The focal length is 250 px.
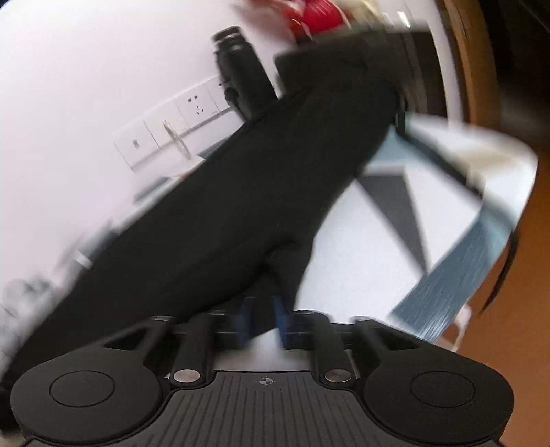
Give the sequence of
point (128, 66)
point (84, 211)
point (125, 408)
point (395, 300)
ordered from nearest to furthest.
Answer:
point (125, 408), point (395, 300), point (128, 66), point (84, 211)

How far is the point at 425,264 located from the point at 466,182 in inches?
3.58

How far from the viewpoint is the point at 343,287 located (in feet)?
0.468

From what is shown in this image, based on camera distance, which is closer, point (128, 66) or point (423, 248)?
point (423, 248)

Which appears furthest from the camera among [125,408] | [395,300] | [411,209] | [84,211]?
[84,211]

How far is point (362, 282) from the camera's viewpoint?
0.139 m

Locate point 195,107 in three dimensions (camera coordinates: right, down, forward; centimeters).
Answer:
(-15.8, -31.2, 54.5)

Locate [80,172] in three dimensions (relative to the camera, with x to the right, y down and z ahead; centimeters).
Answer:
(-43.8, -16.1, 49.8)

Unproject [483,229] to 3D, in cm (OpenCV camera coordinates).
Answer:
(13.8, -0.6, 11.6)

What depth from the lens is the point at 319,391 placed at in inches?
2.00

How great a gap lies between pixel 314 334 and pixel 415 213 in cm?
12.6

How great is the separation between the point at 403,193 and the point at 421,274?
0.260 feet

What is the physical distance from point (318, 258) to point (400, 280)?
58mm

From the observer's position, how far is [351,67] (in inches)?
13.98

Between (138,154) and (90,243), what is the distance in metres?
0.235

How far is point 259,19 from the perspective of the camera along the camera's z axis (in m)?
0.499

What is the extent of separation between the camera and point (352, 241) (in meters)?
0.166

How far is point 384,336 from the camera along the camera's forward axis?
74mm

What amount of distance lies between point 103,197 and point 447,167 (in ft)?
2.182

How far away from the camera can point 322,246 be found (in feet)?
0.576

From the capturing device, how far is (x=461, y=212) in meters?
0.134

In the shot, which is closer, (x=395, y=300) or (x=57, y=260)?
(x=395, y=300)

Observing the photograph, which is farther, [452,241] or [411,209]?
[411,209]
